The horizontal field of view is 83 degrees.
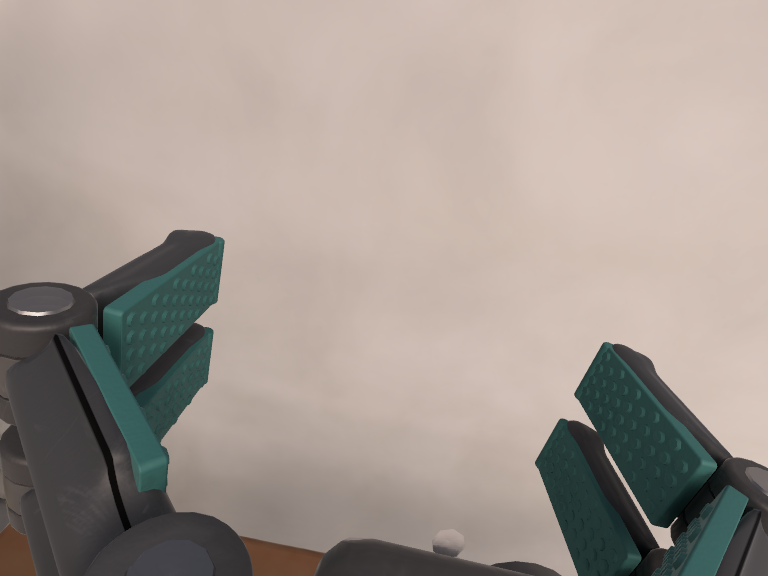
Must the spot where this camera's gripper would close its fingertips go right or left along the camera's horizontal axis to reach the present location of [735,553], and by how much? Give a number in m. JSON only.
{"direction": "right", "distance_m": 0.050}

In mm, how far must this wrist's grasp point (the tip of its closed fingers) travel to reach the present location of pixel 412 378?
794

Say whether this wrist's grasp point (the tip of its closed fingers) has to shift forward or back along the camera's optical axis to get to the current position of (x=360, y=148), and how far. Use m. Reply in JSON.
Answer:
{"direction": "forward", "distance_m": 0.563}

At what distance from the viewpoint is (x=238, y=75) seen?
2.178 ft

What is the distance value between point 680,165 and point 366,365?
0.649 metres

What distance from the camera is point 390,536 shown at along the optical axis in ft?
3.835

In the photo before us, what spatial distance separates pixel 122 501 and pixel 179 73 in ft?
2.522

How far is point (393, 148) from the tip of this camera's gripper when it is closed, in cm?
61.0

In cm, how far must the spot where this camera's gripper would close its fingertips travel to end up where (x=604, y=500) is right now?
6.6

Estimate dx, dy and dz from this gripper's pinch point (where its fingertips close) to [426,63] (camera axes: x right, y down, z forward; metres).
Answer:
(0.058, -0.351, 0.498)

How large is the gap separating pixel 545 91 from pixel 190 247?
660 millimetres

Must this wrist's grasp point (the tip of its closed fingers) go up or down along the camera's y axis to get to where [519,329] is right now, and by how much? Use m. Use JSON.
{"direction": "down", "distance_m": 0.057}

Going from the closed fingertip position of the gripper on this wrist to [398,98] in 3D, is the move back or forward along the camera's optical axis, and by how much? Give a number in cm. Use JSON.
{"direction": "forward", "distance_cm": 52.3}

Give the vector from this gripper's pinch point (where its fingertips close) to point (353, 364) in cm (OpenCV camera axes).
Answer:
(-6.8, 13.7, 77.1)

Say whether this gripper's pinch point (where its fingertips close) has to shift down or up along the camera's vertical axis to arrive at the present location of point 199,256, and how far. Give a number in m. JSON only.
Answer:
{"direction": "up", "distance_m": 0.030}

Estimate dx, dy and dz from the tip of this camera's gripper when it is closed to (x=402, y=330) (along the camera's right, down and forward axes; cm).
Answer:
(3.3, 6.1, 72.0)

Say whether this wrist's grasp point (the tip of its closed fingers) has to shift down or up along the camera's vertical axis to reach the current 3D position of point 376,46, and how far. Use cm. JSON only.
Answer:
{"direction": "up", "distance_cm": 37.3}

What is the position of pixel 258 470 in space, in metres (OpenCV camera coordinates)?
(-0.317, 0.461, 1.093)

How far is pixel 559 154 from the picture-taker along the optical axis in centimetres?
67.3

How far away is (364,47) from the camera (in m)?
0.630
